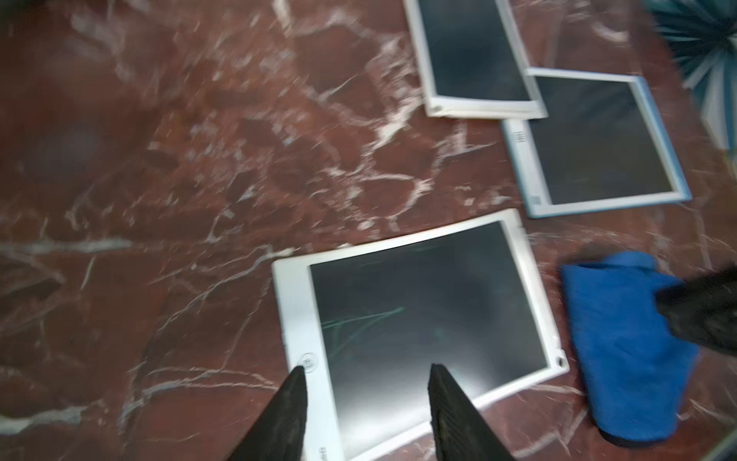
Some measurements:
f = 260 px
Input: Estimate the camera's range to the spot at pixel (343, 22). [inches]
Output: about 11.2 in
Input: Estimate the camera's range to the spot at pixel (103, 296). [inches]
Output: about 7.1 in
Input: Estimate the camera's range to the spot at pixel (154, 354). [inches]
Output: about 7.1 in
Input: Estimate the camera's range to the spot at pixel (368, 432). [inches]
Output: about 7.9 in
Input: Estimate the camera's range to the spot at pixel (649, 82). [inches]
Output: about 16.4 in
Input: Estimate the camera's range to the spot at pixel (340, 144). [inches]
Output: about 9.9 in
